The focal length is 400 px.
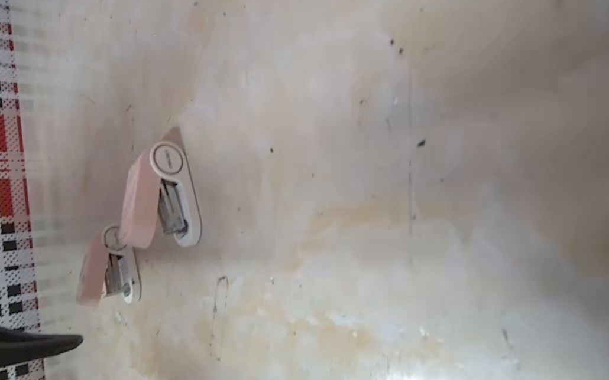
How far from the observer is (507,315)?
13.1 cm

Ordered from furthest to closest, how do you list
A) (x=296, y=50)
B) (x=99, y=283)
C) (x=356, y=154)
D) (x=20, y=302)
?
1. (x=20, y=302)
2. (x=99, y=283)
3. (x=296, y=50)
4. (x=356, y=154)

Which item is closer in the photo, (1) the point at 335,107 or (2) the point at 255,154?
(1) the point at 335,107

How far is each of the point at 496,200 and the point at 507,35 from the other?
0.047 meters

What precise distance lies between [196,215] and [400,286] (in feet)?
0.488

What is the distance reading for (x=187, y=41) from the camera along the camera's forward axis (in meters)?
0.259

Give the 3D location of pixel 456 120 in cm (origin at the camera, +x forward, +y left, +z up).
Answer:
(14.0, -5.0, 2.1)

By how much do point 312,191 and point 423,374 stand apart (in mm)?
84

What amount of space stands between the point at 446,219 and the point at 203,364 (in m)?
0.199

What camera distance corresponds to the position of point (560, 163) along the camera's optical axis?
12.1 cm

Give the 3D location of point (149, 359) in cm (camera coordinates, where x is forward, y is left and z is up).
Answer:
(33.0, 13.6, -13.9)

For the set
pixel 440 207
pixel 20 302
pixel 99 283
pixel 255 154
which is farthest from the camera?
pixel 20 302

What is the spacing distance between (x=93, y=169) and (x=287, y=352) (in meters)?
0.315

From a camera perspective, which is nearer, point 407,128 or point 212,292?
point 407,128

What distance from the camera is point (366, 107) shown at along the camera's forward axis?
0.540 ft

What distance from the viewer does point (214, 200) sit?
0.804 ft

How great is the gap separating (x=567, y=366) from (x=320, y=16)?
0.149 meters

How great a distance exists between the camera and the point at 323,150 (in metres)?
0.181

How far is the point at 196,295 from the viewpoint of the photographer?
267 millimetres

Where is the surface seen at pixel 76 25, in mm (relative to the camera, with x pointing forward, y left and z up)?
(420, 252, 170)

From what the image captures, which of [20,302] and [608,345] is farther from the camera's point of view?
[20,302]

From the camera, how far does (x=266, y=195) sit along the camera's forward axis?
0.210 m

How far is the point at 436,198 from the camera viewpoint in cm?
14.6
